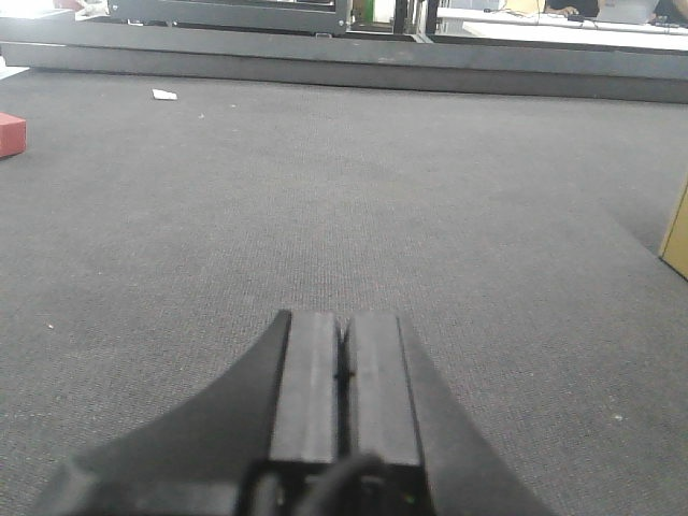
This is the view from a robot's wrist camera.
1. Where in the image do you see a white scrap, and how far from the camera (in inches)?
x=163, y=95, 30.7 inches
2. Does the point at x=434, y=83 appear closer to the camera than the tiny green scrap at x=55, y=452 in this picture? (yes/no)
There isn't a tiny green scrap in this view.
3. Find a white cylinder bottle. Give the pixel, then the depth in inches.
I can't spot any white cylinder bottle.
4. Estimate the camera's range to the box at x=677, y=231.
16.7 inches
